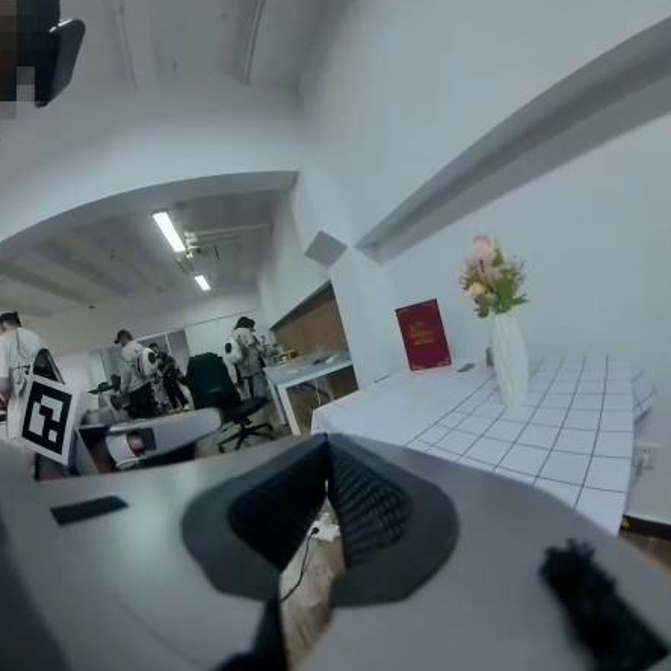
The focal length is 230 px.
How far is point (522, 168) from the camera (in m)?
0.552
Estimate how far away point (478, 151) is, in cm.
59.5
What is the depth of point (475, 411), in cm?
46.0
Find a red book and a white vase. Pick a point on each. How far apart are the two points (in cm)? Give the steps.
Red book: at (420, 321), depth ≈ 88.6 cm
White vase: at (511, 361), depth ≈ 39.9 cm
Difference in the image plane ≈ 8.5 cm
Depth difference = 88.6 - 39.9 = 48.7 cm
Straight-line distance = √(difference in the image plane² + depth difference²) = √(8.5² + 48.7²) = 49.4 cm
